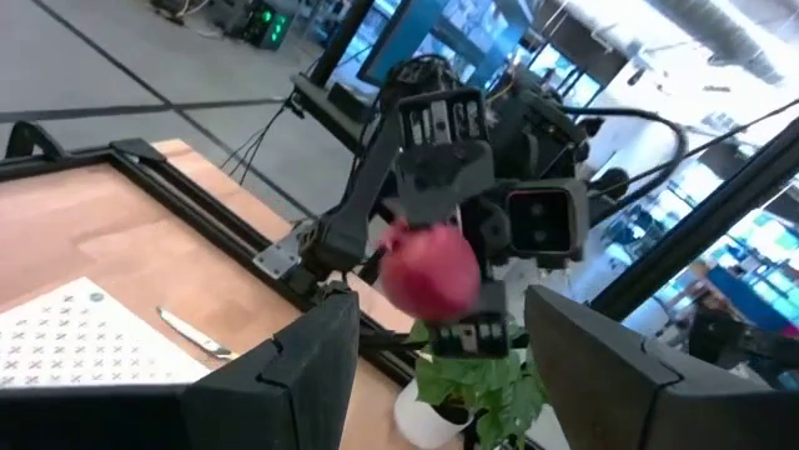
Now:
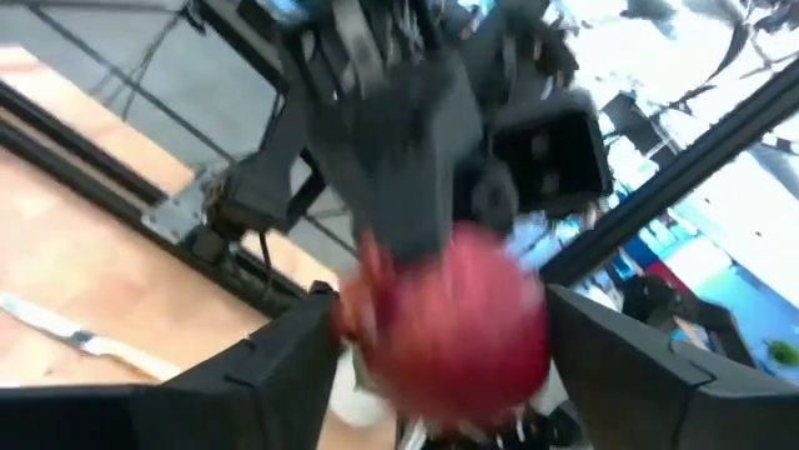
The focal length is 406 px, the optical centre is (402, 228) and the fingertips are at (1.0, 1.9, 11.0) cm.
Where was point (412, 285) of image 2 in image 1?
[412, 238]
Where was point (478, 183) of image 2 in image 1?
[487, 219]
